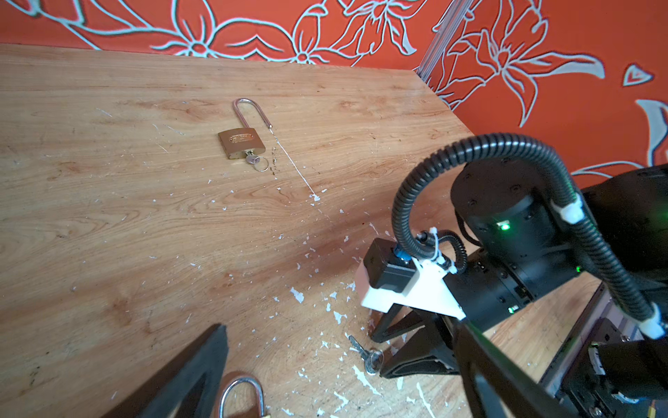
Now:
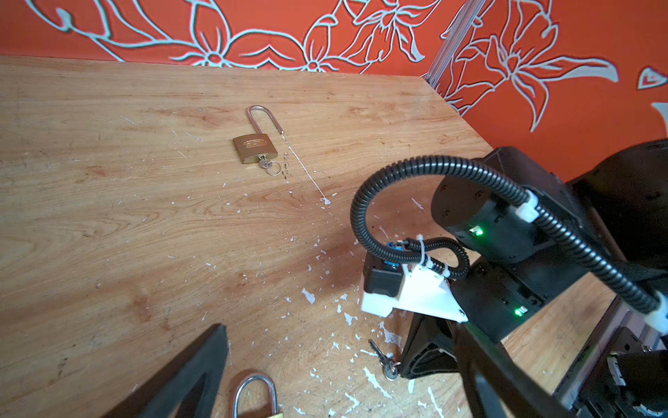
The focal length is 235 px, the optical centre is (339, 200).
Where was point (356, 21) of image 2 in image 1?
[347, 12]
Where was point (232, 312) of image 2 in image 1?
[218, 314]
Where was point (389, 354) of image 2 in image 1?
[378, 351]
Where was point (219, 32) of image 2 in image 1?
[203, 21]
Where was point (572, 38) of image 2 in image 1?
[561, 34]
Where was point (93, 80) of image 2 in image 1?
[66, 70]
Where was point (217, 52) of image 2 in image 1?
[201, 42]
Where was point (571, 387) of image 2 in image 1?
[554, 378]
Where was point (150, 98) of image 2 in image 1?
[129, 89]
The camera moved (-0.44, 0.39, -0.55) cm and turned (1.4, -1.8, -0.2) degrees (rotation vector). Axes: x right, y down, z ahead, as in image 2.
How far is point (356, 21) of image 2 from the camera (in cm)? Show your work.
In image 1: (347, 12)
Lens distortion: small, but non-square pixels can throw off triangulation
Depth ≈ 58.4 cm
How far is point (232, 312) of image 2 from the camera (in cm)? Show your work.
In image 1: (218, 314)
Lens distortion: small, but non-square pixels can throw off triangulation
Depth ≈ 25.0 cm
